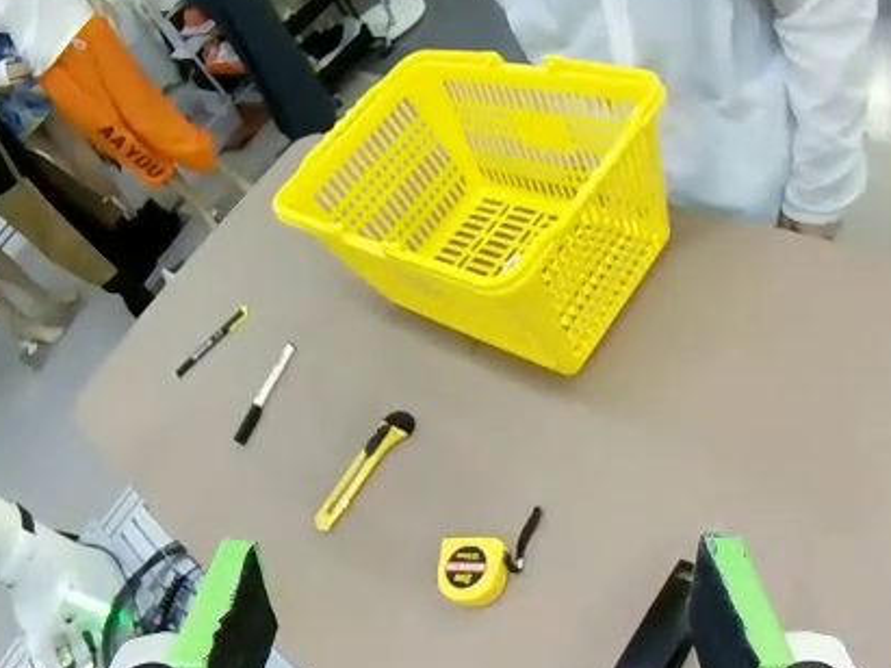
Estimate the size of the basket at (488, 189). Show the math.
Actual size ~ 29.7 cm
Edge pixels: (411, 308), (575, 63)
Apparent size = sqrt((575 - 411)**2 + (308 - 63)**2) = 295 px
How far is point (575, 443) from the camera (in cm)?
69.9
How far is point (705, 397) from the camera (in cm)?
66.8
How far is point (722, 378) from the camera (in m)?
0.67
